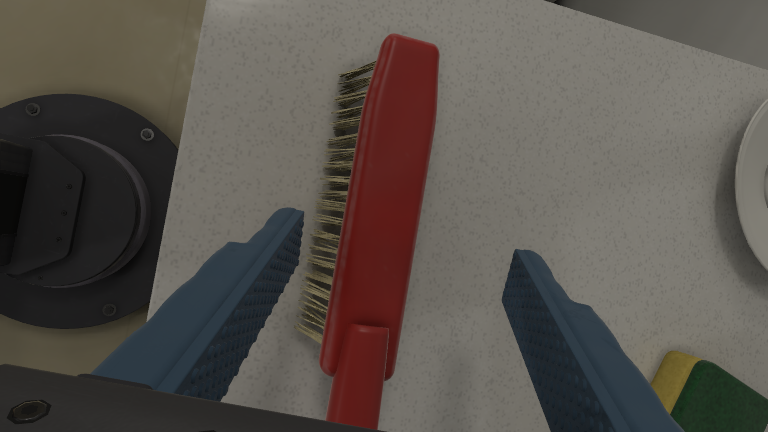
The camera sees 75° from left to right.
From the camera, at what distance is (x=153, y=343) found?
10.3 cm

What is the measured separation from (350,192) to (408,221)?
1.18 inches

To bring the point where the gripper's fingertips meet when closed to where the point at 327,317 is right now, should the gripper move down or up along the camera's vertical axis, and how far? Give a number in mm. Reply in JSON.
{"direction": "down", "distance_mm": 30}

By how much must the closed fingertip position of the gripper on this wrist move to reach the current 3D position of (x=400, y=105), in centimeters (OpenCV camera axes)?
(-0.1, -6.8, 2.6)

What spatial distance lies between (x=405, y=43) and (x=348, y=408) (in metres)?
0.167

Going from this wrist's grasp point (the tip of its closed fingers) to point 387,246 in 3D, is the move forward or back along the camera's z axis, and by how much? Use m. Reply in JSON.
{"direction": "forward", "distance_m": 0.023}

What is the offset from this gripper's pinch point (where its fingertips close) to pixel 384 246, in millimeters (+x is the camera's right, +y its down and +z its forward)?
(-8, -3, 23)

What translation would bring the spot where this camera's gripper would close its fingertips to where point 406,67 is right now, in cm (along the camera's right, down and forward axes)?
(0.2, -8.6, 2.7)

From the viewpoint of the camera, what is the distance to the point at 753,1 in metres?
0.677

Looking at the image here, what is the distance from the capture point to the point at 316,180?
0.284m

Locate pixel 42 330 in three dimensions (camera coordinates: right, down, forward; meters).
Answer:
(-0.714, 0.240, 1.054)

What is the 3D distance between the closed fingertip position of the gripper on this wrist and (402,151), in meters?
0.053

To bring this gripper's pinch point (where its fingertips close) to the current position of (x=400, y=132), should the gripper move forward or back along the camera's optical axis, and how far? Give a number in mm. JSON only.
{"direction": "forward", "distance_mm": 26}

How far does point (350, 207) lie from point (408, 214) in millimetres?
27

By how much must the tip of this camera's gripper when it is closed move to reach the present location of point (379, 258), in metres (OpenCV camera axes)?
(-0.011, 0.003, 0.022)

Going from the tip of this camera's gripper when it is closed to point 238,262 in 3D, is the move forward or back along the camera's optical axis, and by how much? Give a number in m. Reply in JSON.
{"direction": "back", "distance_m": 0.062}

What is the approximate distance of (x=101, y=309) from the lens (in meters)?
1.039

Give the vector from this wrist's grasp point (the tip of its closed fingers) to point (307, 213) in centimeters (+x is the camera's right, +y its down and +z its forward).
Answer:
(-5.1, -1.8, 7.6)

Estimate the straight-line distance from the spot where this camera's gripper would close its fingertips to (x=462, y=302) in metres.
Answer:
0.112

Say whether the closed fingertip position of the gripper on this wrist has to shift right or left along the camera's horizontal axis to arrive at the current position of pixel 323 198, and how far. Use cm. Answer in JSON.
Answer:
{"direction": "left", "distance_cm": 4.3}
